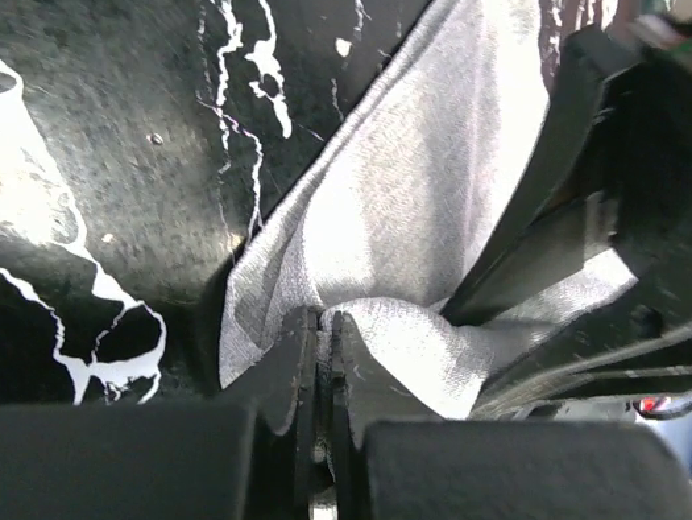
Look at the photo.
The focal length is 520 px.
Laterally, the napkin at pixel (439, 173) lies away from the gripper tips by 4.3 centimeters right.
